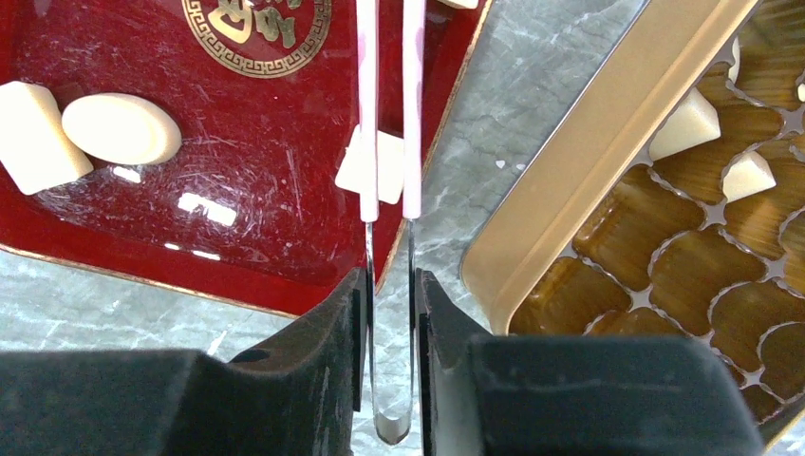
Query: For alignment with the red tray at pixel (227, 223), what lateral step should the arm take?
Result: left by 7.6 cm
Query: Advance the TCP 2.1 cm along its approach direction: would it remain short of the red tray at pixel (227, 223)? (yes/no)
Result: yes
